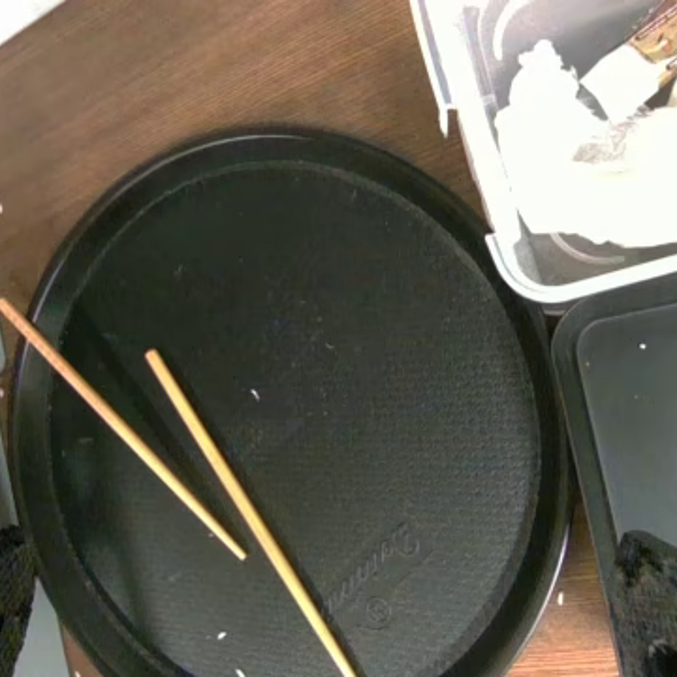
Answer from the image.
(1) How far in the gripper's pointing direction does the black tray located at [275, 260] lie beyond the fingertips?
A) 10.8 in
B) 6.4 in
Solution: A) 10.8 in
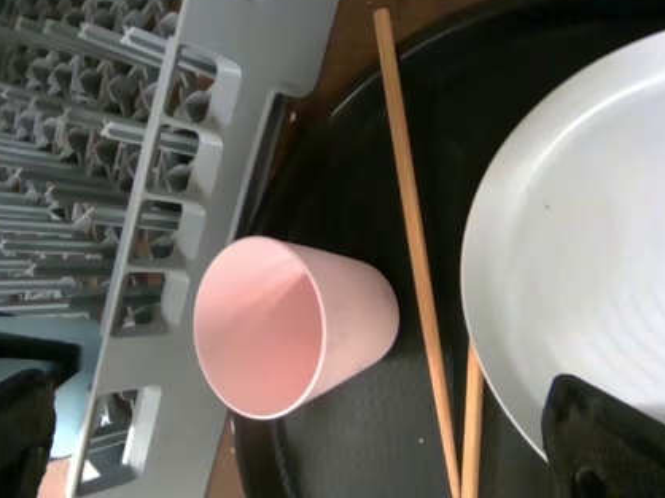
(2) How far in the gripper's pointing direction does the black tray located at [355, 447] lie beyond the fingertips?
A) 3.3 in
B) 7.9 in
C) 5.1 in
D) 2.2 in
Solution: C) 5.1 in
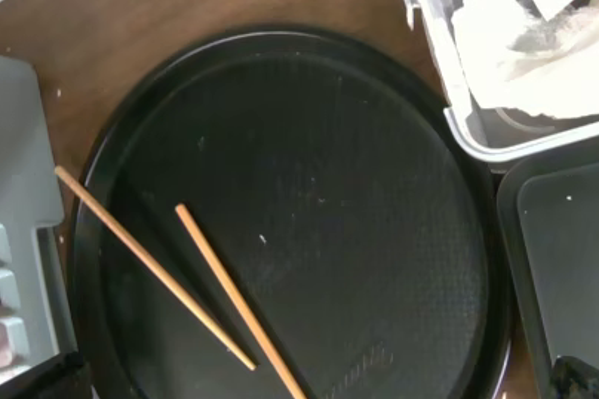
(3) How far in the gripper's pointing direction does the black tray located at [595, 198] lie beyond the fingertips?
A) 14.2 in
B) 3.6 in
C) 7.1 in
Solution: C) 7.1 in
